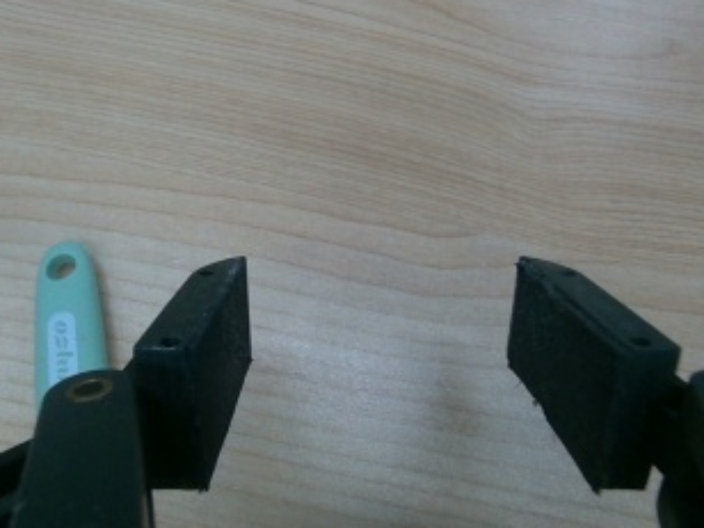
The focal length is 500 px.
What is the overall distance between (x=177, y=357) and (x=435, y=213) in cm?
10.0

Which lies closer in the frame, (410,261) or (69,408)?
(69,408)

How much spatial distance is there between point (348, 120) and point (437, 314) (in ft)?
0.231

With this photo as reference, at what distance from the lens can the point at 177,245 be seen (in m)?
0.142

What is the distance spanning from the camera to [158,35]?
0.174 metres

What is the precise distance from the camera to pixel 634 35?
0.599 feet

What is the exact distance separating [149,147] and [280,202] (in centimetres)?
4.7

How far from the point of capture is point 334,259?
0.467 feet

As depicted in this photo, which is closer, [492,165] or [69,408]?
[69,408]

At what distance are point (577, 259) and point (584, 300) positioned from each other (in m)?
0.071

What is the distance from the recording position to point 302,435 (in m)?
0.123

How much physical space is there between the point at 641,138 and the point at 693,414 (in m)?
0.127

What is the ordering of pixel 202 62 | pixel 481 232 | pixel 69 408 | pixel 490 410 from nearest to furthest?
pixel 69 408 < pixel 490 410 < pixel 481 232 < pixel 202 62

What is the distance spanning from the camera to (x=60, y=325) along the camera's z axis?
0.403 ft

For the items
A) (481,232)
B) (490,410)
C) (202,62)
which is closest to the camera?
(490,410)

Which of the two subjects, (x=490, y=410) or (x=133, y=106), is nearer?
(x=490, y=410)

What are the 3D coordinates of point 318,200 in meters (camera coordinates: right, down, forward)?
(-0.010, -0.019, 0.150)

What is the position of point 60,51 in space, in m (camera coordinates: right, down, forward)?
(-0.102, -0.075, 0.170)

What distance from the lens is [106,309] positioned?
134mm

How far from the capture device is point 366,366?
131 millimetres

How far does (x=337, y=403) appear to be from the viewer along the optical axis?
12.7 cm

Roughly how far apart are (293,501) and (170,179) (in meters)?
0.098

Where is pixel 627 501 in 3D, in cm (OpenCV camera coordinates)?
(6.6, 5.7, 12.1)
